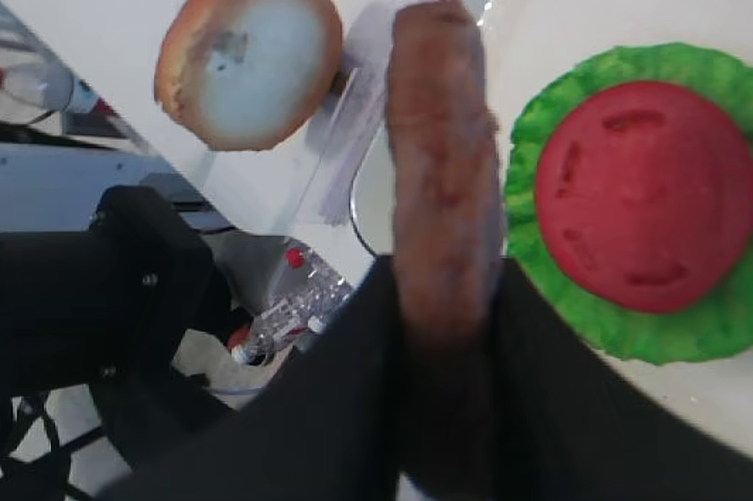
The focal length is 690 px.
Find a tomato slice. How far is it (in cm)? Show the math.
Position in the image: (647, 181)
Edges: (553, 132), (739, 256)
Apparent size = √((739 - 553)² + (256 - 132)²) = 224 px
Physical size ≈ 8.1 cm
Depth = focal length × physical size / apparent size = 690 × 8.1 / 224 = 25.0 cm
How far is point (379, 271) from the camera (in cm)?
11.0
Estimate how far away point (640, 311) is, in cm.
25.1
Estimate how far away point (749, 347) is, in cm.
24.0
